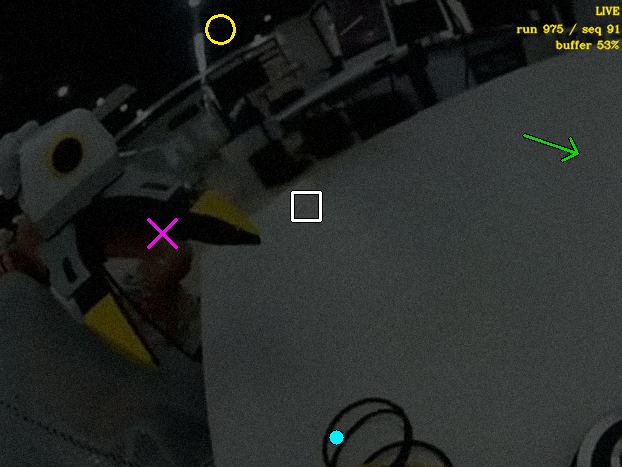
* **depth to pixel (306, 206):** 42.8 centimetres
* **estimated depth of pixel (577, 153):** 23.0 centimetres
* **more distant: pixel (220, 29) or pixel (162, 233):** pixel (220, 29)
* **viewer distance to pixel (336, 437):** 14.5 centimetres
